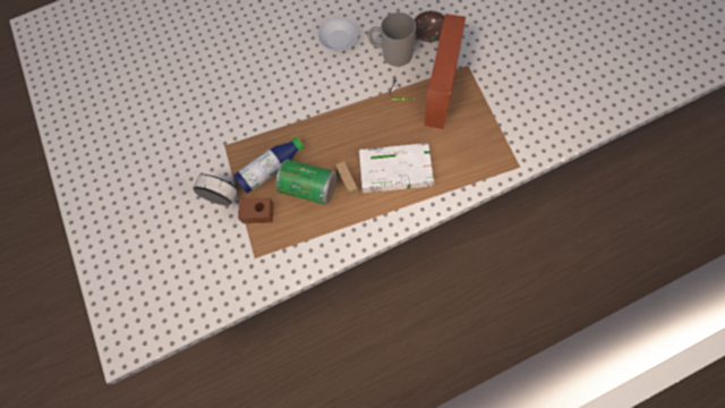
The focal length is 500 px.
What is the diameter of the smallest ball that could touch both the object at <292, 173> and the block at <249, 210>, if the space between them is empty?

2 centimetres.

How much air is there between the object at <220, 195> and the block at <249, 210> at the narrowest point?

1 centimetre.

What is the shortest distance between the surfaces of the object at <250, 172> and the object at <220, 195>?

1 centimetre.

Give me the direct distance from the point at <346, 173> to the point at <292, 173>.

11 centimetres.

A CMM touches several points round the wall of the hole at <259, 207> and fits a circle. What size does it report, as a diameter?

2 centimetres.

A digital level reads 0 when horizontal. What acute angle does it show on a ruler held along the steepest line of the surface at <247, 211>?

1 degree.

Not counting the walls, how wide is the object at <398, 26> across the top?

7 centimetres.

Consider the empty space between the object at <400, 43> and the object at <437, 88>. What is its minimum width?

6 centimetres.

